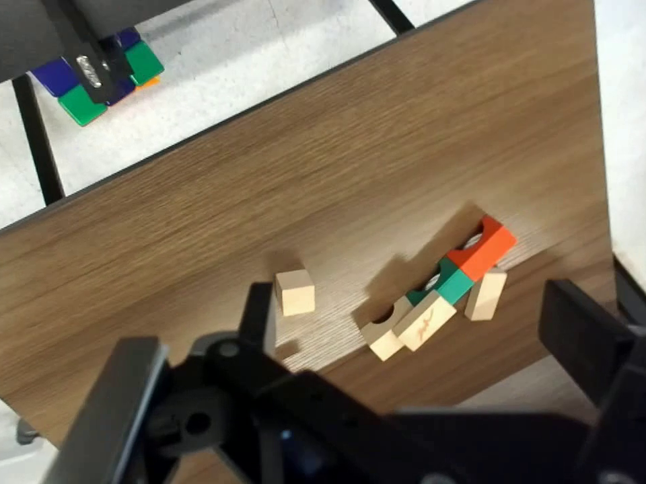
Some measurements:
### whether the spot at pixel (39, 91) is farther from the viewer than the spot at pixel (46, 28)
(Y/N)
Y

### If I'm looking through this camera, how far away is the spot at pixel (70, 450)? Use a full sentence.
Relative to the camera, the spot at pixel (70, 450) sits at a depth of 82 mm.

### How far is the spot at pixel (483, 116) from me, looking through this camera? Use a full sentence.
Measured from the camera, the spot at pixel (483, 116) is 457 mm away.

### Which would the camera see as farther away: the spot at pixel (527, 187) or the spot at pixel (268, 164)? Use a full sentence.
Between the spot at pixel (527, 187) and the spot at pixel (268, 164), the more distant from the lens is the spot at pixel (527, 187).

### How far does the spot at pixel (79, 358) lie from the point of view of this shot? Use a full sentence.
From where the picture was taken, the spot at pixel (79, 358) is about 454 mm away.

